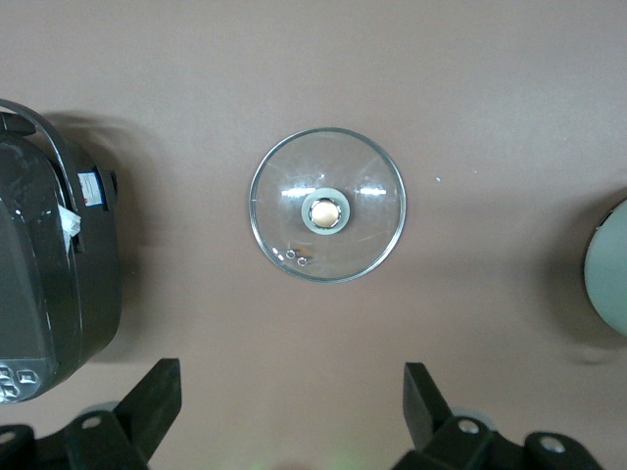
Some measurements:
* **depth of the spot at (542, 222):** 0.577 meters.
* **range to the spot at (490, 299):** 0.603 meters.
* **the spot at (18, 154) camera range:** 0.438 meters.
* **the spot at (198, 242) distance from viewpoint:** 0.611 meters.
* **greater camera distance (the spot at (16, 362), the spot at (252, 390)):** The spot at (252, 390).
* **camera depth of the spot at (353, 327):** 0.624 meters.
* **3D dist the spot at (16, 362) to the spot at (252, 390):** 0.340 meters.
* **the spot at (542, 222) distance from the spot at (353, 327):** 0.336 meters.
